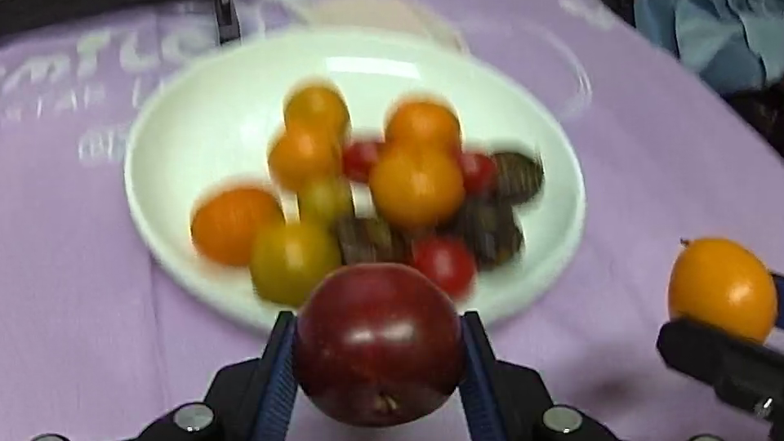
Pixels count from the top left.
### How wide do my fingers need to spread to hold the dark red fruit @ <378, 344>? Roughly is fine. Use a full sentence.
The real width of the dark red fruit @ <378, 344> is roughly 36 mm.

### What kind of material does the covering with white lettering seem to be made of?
Fabric

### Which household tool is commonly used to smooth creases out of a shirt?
A clothes iron

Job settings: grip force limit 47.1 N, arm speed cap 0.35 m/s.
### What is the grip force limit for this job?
The grip force limit is 47.1 N.

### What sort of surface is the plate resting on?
A purple cloth with white printing

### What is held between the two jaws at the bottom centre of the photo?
The jaws are holding a shiny, dark red, round fruit.

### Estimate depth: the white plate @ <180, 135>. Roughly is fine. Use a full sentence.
The camera is separated from the white plate @ <180, 135> by 279 mm.

